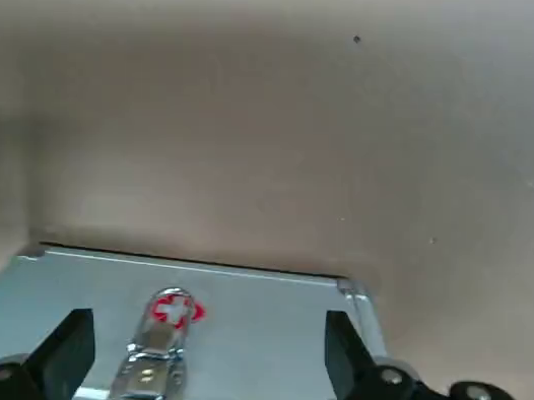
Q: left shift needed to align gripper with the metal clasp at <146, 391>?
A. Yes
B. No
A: A. Yes
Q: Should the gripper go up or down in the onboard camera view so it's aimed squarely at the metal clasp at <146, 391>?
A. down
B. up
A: A. down
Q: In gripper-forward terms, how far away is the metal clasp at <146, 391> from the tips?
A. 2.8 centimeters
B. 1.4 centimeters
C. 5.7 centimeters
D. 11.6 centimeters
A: B. 1.4 centimeters
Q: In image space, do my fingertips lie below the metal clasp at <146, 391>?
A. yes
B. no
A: B. no
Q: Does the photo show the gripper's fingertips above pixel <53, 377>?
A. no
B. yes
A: B. yes
